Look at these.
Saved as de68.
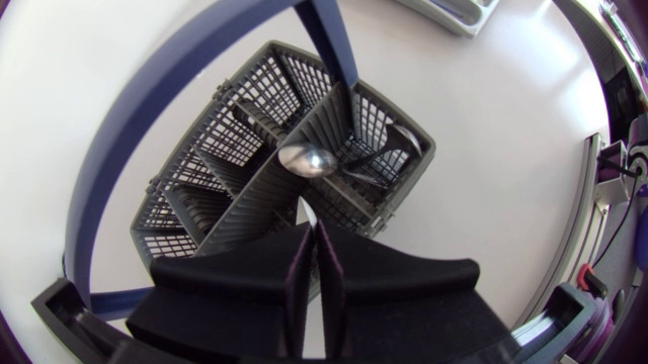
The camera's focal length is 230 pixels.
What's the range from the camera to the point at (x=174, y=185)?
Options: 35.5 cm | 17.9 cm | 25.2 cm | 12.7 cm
17.9 cm
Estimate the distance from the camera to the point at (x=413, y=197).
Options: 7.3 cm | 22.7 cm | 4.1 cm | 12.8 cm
22.7 cm
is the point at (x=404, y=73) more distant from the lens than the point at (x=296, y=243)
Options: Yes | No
Yes
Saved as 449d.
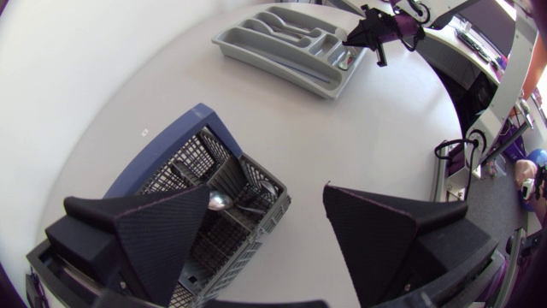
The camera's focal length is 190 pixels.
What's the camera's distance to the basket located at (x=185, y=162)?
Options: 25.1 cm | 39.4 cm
25.1 cm
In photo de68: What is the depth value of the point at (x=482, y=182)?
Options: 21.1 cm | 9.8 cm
21.1 cm
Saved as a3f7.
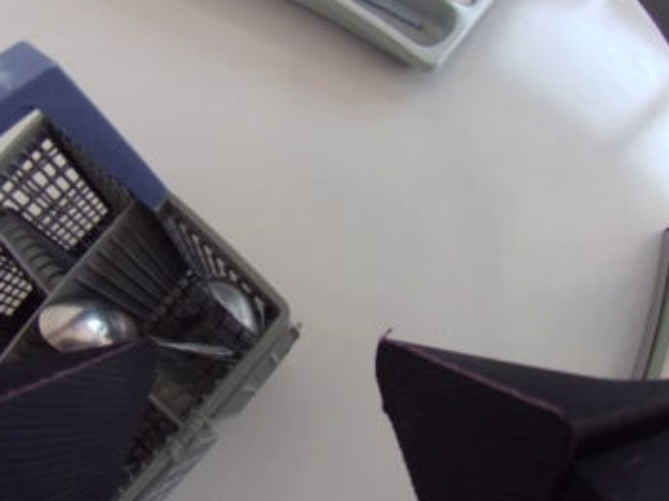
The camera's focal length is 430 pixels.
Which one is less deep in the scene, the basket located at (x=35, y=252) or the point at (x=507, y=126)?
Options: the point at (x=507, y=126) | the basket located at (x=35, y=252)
the basket located at (x=35, y=252)
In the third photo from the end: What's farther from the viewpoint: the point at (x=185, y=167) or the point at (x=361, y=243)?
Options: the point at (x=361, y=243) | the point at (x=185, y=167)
the point at (x=185, y=167)
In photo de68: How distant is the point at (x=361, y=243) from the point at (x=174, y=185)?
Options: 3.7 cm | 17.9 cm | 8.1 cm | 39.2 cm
17.9 cm
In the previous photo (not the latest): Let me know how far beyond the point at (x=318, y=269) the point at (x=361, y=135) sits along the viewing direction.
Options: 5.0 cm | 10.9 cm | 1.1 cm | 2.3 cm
10.9 cm
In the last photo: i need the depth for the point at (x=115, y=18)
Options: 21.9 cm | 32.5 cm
32.5 cm
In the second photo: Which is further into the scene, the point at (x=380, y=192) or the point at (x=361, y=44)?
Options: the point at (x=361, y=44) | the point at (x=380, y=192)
the point at (x=361, y=44)
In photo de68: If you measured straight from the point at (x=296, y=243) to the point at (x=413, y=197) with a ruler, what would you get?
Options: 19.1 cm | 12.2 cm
19.1 cm
